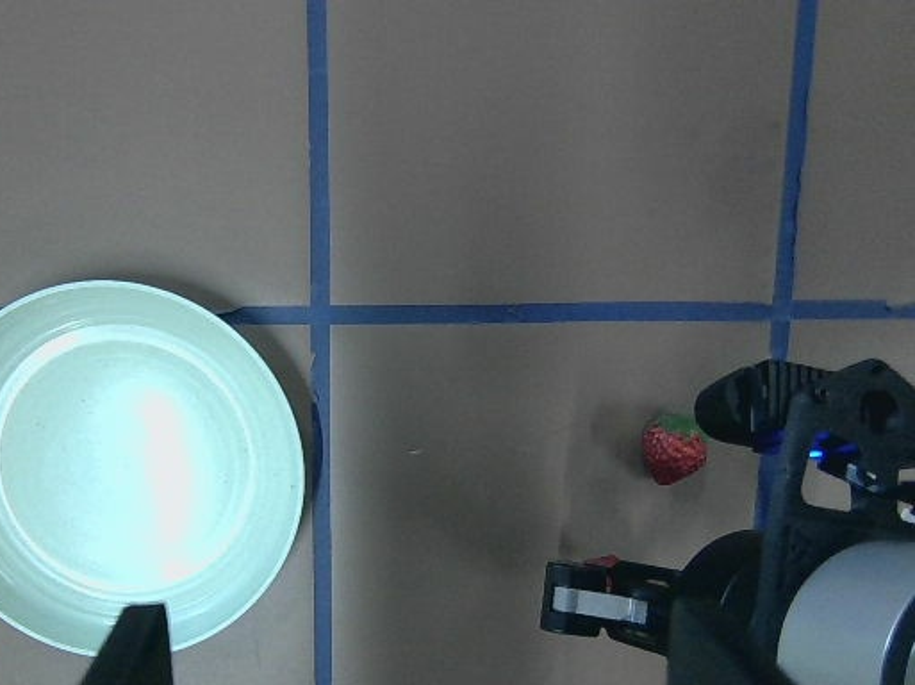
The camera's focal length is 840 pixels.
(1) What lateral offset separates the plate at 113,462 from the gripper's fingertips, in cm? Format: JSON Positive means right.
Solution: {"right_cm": -15}
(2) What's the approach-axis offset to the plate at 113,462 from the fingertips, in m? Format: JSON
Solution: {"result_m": 0.28}
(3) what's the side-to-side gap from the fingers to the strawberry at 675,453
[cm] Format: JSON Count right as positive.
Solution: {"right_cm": 14}
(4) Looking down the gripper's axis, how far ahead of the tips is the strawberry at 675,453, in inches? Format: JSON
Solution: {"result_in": 10}
